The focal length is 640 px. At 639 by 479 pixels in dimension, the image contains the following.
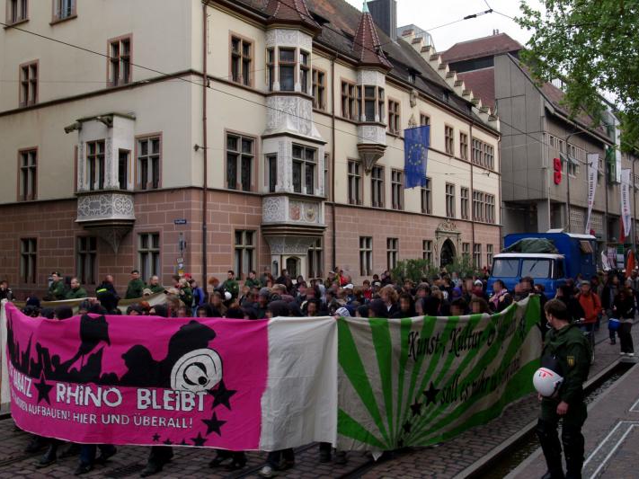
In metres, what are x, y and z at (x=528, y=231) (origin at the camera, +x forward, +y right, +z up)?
(51.16, 16.62, 0.64)

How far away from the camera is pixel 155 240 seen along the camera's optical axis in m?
21.0

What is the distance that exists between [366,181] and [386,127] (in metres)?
2.99

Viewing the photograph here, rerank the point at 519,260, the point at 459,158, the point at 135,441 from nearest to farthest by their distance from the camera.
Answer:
the point at 135,441 → the point at 519,260 → the point at 459,158

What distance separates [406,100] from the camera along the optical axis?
3272cm

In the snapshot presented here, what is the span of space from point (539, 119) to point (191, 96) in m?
33.9

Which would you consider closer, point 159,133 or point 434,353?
point 434,353

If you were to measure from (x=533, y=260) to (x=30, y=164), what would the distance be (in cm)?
1884

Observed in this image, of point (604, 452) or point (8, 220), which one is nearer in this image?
point (604, 452)

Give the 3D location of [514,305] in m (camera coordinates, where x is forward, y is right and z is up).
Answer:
(9.33, 2.82, -0.95)

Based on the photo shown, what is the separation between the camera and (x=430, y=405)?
24.1 feet

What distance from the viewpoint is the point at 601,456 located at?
22.8 ft

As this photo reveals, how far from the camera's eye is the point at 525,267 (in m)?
20.4

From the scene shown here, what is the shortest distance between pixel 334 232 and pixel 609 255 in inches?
911

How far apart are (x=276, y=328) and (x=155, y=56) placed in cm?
1676

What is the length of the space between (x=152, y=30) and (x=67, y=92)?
4577 mm

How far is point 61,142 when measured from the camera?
2357 cm

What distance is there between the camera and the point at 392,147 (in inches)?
1232

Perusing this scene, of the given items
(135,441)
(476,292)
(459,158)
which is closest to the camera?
(135,441)

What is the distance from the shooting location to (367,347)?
673 centimetres

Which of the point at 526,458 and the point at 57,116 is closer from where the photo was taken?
the point at 526,458

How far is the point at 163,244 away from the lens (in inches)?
806

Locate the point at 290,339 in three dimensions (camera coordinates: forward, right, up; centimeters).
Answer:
(652, -29, -101)
